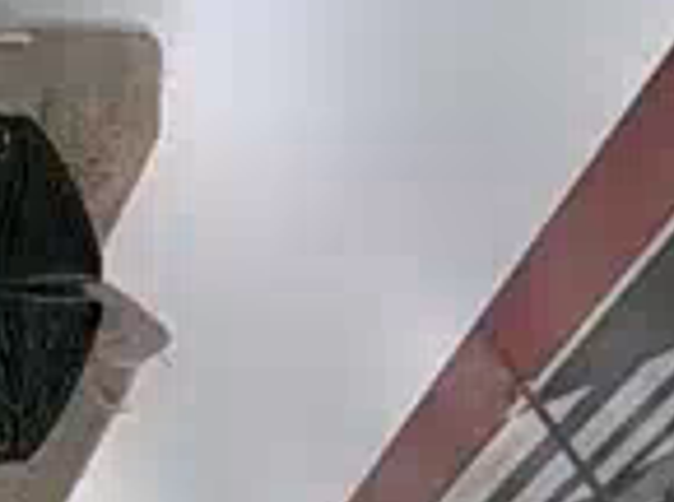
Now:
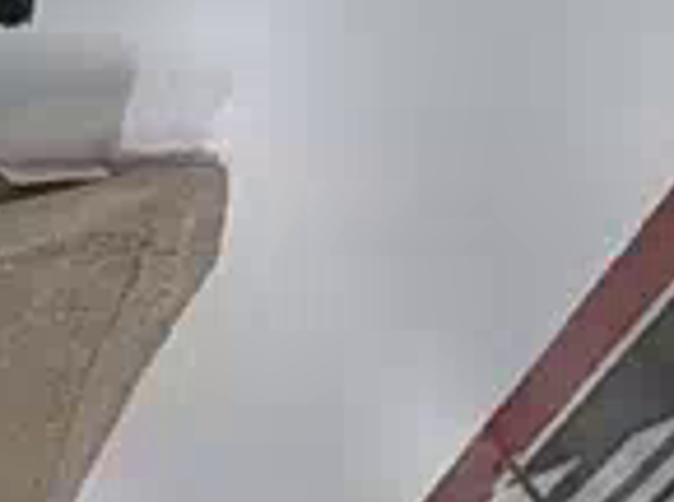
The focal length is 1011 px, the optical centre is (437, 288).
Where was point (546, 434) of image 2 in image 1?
[557, 362]
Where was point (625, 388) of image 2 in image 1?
[634, 317]
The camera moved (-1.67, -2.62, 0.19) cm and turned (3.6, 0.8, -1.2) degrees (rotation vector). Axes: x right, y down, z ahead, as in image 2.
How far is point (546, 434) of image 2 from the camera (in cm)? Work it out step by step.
In image 1: (557, 362)
Lens distortion: small
With the camera's turn undone = (557, 362) rotated by (-3.6, -0.8, 1.2) degrees = (541, 428)
Disparity in y = 428 - 434 = -6 px, too small to triangulate
Depth by eye ≈ 400.0 cm
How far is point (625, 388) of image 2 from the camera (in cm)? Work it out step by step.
In image 1: (634, 317)
Lens distortion: small
With the camera's turn undone = (634, 317) rotated by (-3.6, -0.8, 1.2) degrees = (619, 385)
Disparity in x = 619 - 625 = -6 px, too small to triangulate
Depth by eye ≈ 408.3 cm
